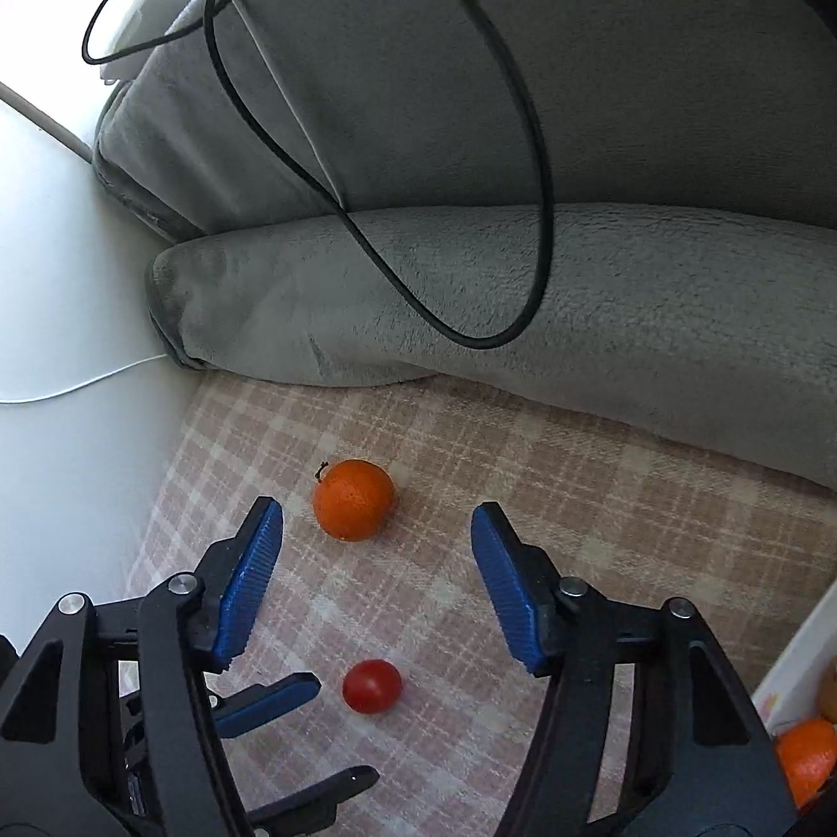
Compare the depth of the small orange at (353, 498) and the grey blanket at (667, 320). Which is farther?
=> The small orange
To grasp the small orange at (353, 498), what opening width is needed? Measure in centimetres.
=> About 3.6cm
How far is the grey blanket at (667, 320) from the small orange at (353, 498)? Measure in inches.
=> About 5.1in
